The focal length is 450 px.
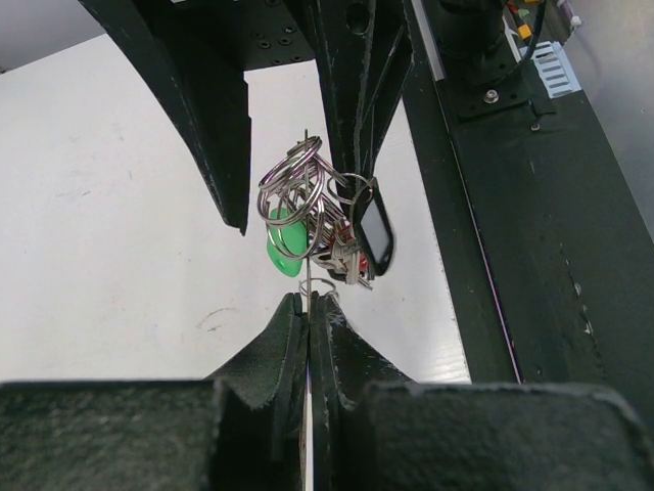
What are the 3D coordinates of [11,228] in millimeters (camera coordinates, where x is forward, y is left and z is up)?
(571, 415, 22)

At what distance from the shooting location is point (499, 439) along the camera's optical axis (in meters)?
0.031

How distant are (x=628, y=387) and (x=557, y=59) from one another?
0.311 m

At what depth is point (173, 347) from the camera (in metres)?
0.443

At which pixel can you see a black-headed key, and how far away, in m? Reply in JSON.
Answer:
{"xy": [376, 230], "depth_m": 0.166}

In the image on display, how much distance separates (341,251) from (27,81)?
74.4 cm

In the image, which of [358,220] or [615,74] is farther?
[615,74]

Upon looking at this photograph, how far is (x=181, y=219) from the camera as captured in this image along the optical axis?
501mm

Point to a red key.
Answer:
[365,263]

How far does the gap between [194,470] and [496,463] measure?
2.1cm

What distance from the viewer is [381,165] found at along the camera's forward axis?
17.99 inches

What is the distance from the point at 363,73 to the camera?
148 mm

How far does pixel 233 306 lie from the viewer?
0.442 meters

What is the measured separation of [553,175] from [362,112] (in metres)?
0.311

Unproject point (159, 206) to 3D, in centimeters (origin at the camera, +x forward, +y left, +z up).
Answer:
(51.6, 19.6, 4.6)

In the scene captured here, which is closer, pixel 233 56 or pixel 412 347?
pixel 233 56

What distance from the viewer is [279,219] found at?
170 millimetres

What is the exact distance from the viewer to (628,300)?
35.1 cm

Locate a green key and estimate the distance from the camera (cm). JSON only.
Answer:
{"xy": [292, 244], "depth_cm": 17.2}

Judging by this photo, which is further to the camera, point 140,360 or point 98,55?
point 98,55
